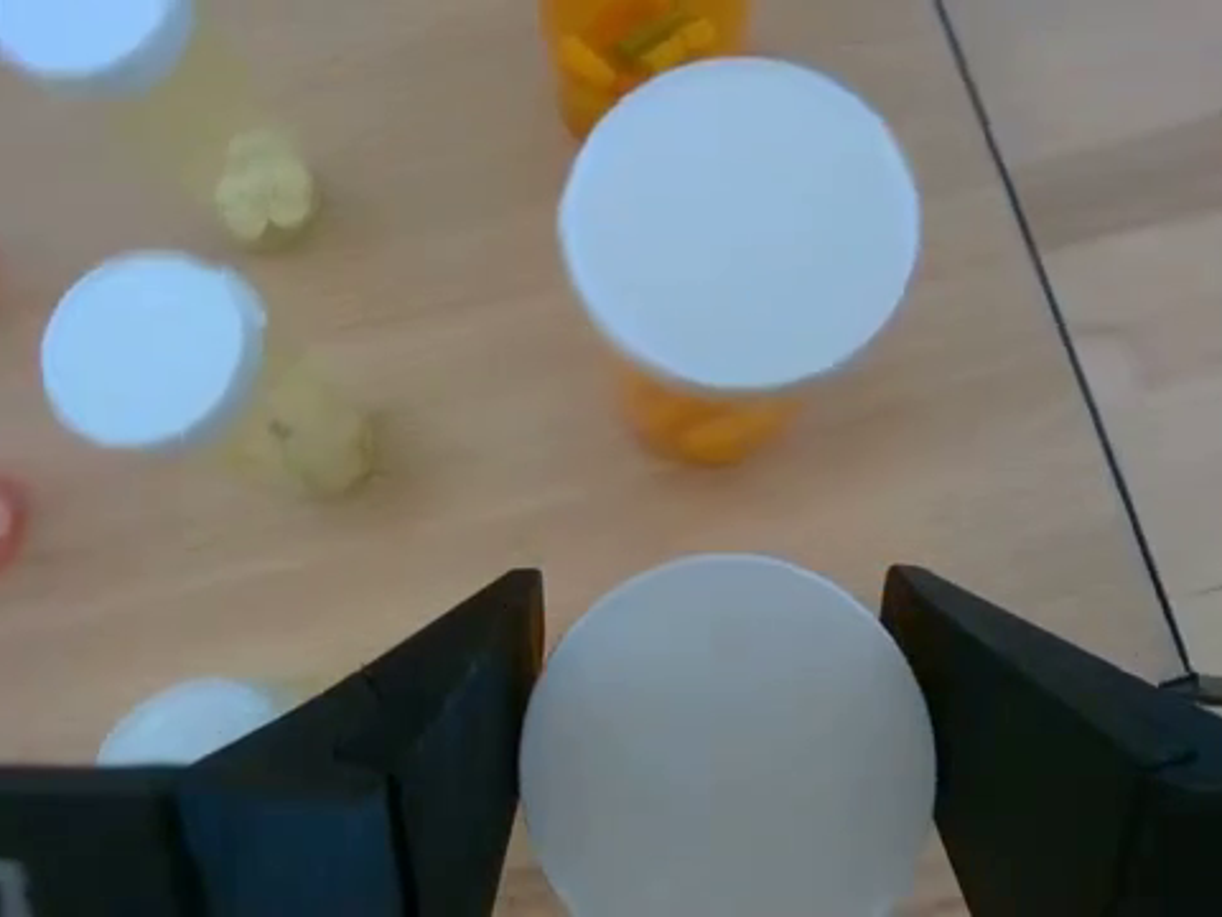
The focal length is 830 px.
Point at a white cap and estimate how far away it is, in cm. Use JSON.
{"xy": [739, 199], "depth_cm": 11.4}
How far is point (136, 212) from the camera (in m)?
0.179
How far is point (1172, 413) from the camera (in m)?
0.212
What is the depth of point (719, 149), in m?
0.116
